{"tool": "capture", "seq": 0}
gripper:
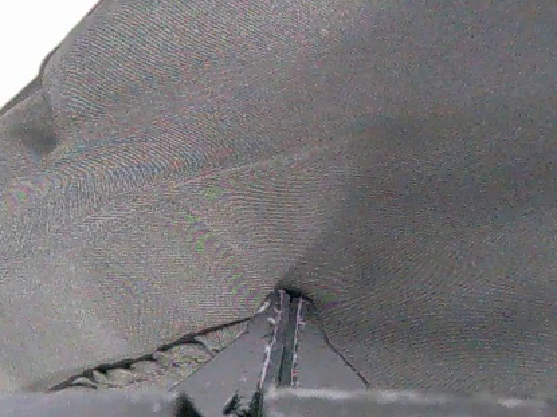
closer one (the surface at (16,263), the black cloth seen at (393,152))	The black cloth seen at (393,152).
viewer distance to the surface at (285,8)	12.6cm.
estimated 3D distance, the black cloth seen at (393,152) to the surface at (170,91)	5.8cm.
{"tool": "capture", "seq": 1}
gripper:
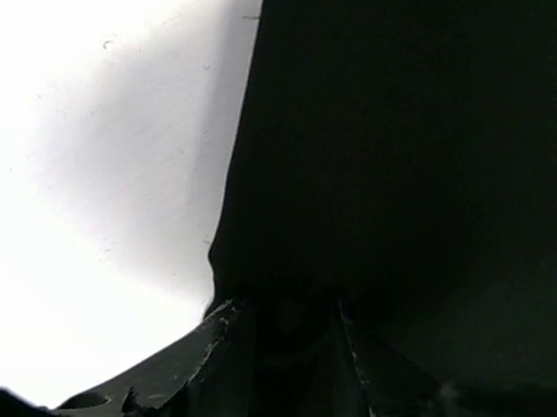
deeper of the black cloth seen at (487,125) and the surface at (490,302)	The surface at (490,302).
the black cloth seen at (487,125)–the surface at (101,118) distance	8.6cm.
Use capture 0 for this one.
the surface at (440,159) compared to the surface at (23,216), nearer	The surface at (440,159).
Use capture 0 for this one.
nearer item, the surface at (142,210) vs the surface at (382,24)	The surface at (382,24).
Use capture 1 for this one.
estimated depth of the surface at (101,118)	12.4cm.
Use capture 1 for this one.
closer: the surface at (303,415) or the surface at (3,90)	The surface at (3,90).
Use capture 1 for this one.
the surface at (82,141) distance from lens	12.7cm.
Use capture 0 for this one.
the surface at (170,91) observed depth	13.9cm.
